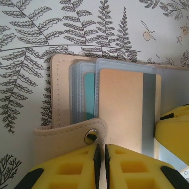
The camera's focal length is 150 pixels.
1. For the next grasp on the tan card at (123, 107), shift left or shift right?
Confirmed: right.
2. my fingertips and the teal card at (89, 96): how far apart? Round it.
Around 3 centimeters, I'd say.
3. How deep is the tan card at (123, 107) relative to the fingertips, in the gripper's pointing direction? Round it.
2 centimeters or so.
